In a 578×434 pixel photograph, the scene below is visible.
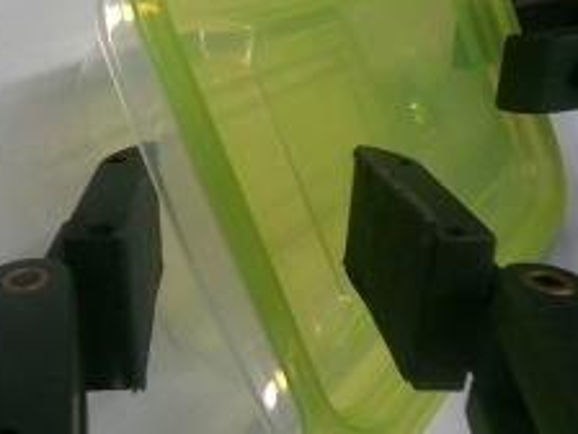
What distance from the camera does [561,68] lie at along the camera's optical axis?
0.17m

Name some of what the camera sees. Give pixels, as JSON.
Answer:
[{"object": "lid", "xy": [292, 117]}]

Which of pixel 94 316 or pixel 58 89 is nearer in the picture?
pixel 94 316

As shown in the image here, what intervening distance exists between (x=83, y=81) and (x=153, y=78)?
0.06m

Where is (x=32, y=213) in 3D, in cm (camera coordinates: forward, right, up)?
(11.4, -5.5, 0.1)

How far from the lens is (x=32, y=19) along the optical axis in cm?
12.1

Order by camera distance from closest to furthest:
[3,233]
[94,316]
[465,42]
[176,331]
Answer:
[94,316]
[3,233]
[176,331]
[465,42]

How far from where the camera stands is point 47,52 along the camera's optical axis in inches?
4.81

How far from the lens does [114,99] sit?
0.439 feet

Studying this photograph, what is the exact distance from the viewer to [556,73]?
0.17 meters

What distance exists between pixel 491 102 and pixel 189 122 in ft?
0.47

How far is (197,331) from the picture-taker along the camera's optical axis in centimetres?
14.2

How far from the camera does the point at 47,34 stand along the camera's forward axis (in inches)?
4.84

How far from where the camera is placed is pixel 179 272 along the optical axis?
0.458 ft

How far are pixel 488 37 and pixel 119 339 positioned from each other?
16.5cm

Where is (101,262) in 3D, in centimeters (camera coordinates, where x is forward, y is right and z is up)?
(7.3, -2.5, -0.6)

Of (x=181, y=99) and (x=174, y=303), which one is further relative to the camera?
(x=174, y=303)

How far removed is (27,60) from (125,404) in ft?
0.26
